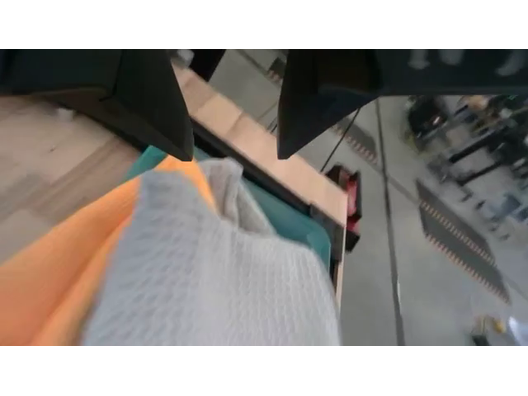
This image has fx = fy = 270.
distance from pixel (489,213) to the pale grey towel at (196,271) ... 504.2 cm
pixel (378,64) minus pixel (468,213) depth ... -362.7 cm
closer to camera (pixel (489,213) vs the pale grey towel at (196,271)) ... the pale grey towel at (196,271)
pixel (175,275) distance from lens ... 12.3 cm
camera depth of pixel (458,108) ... 375.8 cm
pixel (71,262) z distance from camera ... 11.0 cm
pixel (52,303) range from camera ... 10.0 cm
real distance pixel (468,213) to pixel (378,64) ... 462.0 cm
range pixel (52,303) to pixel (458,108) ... 482.1 cm
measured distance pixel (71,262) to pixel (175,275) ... 4.3 cm
